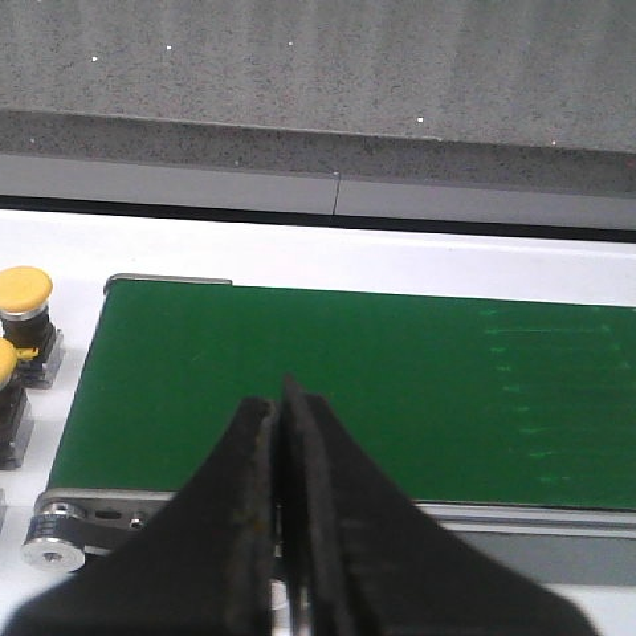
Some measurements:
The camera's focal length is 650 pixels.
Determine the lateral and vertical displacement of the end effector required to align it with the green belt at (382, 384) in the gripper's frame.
0.062 meters to the right / 0.104 meters down

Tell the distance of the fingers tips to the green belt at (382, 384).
0.255 meters

